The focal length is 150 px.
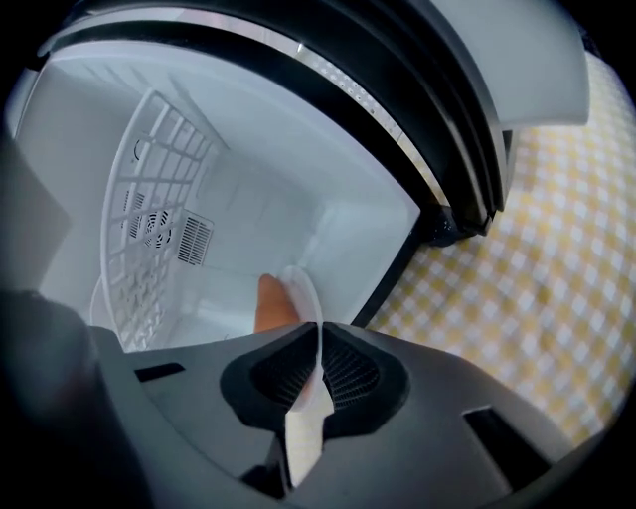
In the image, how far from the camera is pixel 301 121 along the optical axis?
6.4 cm

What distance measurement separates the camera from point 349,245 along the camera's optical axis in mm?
146

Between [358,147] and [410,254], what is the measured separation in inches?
4.63

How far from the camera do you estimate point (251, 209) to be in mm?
250

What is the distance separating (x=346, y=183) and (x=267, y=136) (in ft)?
0.24

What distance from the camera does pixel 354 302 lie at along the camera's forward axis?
0.12 m

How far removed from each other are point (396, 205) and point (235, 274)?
0.30 m

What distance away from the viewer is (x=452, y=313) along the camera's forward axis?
9.1 centimetres

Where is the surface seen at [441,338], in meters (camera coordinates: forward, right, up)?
(0.091, 0.099, -0.071)

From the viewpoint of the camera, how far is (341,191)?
14.2 cm

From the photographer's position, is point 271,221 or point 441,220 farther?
point 271,221

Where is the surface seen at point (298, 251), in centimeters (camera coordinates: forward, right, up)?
(26.3, -3.6, -0.2)

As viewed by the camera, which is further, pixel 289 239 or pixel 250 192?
pixel 289 239

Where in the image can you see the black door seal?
[378, 90]

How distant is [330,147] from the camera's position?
0.08 m

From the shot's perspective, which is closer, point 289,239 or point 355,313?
point 355,313

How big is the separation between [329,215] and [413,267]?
12.4cm

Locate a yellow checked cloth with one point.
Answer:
[527,289]

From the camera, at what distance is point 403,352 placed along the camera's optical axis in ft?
0.19
